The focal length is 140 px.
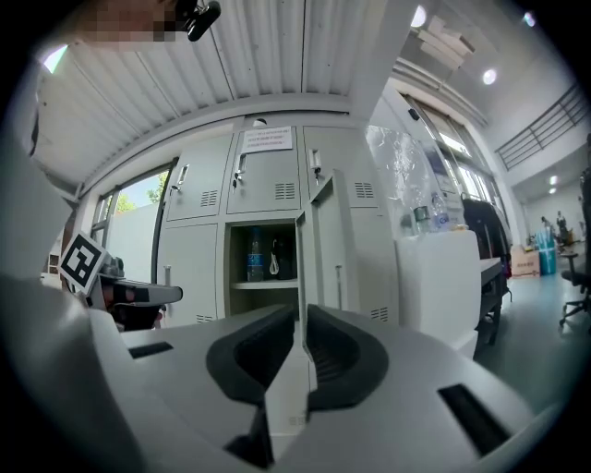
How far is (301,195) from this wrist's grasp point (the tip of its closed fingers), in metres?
0.41

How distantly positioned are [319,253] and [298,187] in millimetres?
282

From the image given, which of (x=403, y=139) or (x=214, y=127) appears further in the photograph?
(x=214, y=127)

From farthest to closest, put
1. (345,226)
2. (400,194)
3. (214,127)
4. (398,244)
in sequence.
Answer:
(214,127) → (400,194) → (398,244) → (345,226)

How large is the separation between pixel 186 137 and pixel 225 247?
164.7 cm

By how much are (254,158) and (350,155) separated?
1.281 ft

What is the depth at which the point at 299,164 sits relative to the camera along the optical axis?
0.49 meters

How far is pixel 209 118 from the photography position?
105.4 cm

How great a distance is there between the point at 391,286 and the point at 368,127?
82.4cm

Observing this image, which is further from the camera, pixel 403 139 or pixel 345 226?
pixel 403 139

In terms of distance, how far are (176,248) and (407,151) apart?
1.19m

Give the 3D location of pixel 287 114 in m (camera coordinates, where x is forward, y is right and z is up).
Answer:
(1.156, -0.105, 1.252)

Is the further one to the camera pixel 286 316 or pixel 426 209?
pixel 426 209

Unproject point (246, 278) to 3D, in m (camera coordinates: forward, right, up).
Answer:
(0.544, -0.214, -0.174)

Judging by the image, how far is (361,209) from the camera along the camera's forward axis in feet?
1.51

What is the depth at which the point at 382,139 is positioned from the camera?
594 mm

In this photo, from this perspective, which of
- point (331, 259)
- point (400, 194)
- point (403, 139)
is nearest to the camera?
point (331, 259)

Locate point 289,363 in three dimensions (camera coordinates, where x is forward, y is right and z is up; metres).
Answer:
(0.348, -0.026, -0.399)

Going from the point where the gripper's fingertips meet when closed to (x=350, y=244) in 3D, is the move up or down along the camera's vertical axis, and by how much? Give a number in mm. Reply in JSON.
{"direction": "up", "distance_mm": 41}

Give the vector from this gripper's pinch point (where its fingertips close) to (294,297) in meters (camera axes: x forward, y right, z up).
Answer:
(0.632, -0.014, -0.284)

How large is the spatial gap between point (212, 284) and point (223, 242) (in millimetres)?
142

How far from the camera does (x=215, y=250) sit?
42.7cm

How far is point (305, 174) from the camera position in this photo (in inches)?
19.14

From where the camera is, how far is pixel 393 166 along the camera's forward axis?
524 mm

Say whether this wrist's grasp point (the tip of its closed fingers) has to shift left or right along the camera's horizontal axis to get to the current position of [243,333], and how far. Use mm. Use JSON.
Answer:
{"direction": "left", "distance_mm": 21}

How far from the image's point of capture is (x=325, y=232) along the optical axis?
0.888 ft

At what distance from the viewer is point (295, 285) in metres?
0.45
